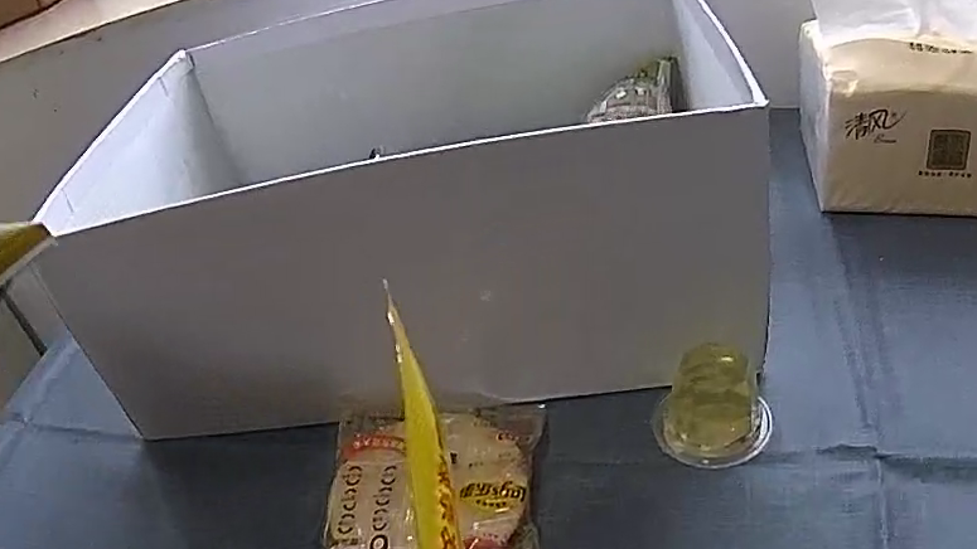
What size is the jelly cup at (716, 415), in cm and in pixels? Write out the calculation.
Real size ≈ 4.5 cm
Opposite edges: (692, 466), (746, 356)
Size in the image = √((746 − 692)² + (466 − 356)²) = 123 px
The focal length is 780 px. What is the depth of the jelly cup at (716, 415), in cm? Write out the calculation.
Depth = focal length × real size / size in the image = 780 × 4.5 / 123 = 28.5 cm
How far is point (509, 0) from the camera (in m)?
0.385
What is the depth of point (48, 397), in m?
0.404
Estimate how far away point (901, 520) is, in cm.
23.3
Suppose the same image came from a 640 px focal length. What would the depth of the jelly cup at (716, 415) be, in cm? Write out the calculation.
Depth = focal length × real size / size in the image = 640 × 4.5 / 123 = 23.4 cm
